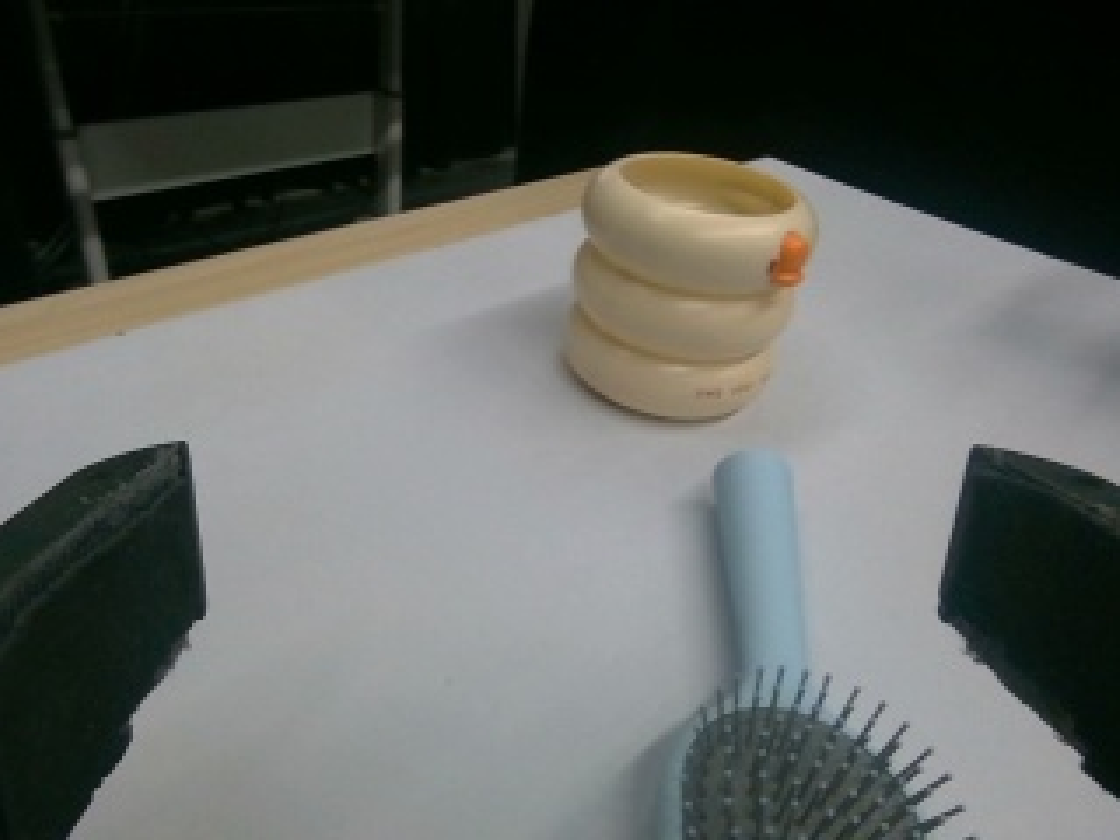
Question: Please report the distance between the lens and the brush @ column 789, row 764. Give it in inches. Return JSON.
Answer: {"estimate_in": 7.7}

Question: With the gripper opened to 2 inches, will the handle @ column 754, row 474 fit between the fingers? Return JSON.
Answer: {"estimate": true}

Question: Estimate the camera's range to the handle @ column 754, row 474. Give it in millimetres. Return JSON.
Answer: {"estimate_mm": 287}

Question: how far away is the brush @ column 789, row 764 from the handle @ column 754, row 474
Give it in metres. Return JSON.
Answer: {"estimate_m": 0.116}

